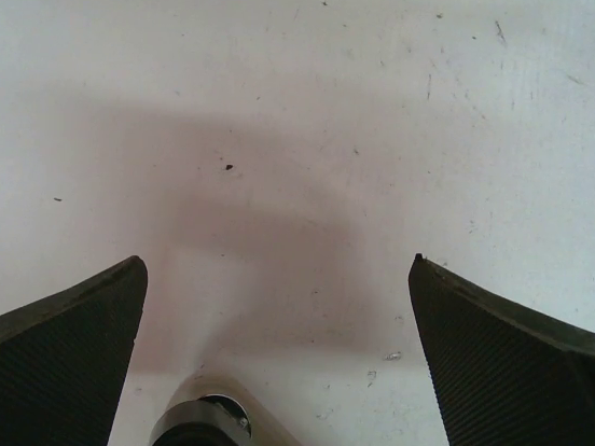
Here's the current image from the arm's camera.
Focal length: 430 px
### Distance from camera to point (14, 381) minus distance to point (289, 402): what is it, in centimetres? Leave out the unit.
-9.7

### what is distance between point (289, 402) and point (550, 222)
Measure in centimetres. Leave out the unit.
14.7

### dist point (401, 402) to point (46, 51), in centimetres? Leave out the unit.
24.0

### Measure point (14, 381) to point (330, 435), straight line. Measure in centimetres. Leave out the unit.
12.7

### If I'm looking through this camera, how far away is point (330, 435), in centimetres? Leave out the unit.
17.0

